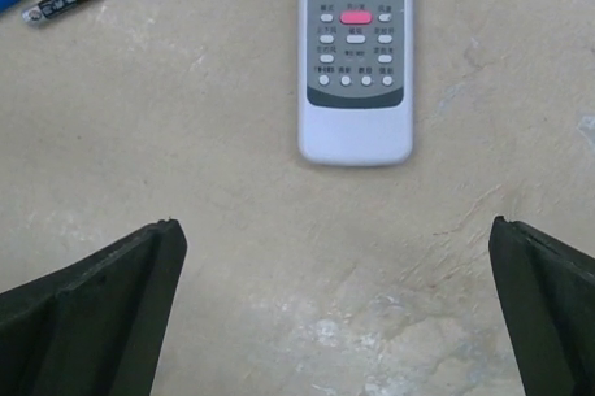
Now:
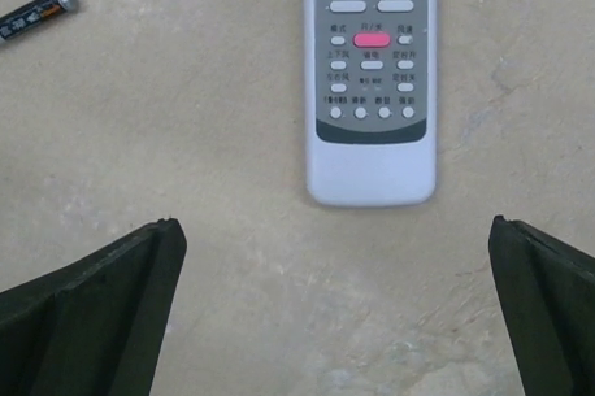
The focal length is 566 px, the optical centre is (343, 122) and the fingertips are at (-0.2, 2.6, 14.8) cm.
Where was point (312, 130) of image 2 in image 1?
[303, 95]
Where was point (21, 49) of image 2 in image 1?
[59, 28]
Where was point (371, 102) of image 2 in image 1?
[355, 71]
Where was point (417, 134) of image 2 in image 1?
[395, 100]
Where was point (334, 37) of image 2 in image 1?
[323, 14]
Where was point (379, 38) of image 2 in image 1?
[362, 16]
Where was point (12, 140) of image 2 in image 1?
[47, 106]
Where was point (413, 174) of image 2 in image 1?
[392, 136]
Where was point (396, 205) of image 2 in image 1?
[378, 165]
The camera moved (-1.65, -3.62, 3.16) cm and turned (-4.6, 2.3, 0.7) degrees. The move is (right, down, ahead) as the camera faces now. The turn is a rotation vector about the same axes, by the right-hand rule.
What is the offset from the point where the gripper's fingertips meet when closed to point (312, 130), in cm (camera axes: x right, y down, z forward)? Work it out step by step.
Same point in image 1: (303, 95)
Lens distortion: small
Corrected for the turn = (303, 95) rotated by (4.6, -2.3, -0.7) degrees = (279, 50)
Parallax in y = 50 − 130 = -80 px
Pixels from centre = 50 − 122 = -72 px
Depth = (focal length × move down − pixels from centre × move ahead) / parallax = (566 × (-3.62) − (-72) × 3.16) / (-80) = (-2048.92 − (-227.52)) / (-80) = -1821.4 / (-80) = 22.8 cm
Right of the camera = (x − centre x) × depth / focal length = (312 − 343) × 22.8 / 566 = -1.2 cm
Down from the camera = (y − centre y) × depth / focal length = (130 − 122) × 22.8 / 566 = 0.3 cm
From the fingertips = (right, down, depth) − fingertips = (-1.2, 0.3, 22.8) − (-0.2, 2.6, 14.8) = (-1.0, -2.3, 8.0) cm
Would the fingertips close on that exact spot? no
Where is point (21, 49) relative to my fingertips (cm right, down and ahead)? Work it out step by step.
Same point in image 1: (59, 28)
Lens distortion: small
Corrected for the turn = (59, 28) rotated by (4.6, -2.3, -0.7) degrees = (23, -18)
Parallax in y = -18 − 49 = -67 px
Pixels from centre = -18 − 122 = -140 px
Depth = (focal length × move down − pixels from centre × move ahead) / parallax = (566 × (-3.62) − (-140) × 3.16) / (-67) = (-2048.92 − (-442.4)) / (-67) = -1606.52 / (-67) = 24.0 cm
Right of the camera = (x − centre x) × depth / focal length = (21 − 343) × 24.0 / 566 = -13.7 cm
Down from the camera = (y − centre y) × depth / focal length = (49 − 122) × 24.0 / 566 = -3.1 cm
From the fingertips = (right, down, depth) − fingertips = (-13.7, -3.1, 24.0) − (-0.2, 2.6, 14.8) = (-13.5, -5.7, 9.2) cm
Would the fingertips close on that exact spot? no
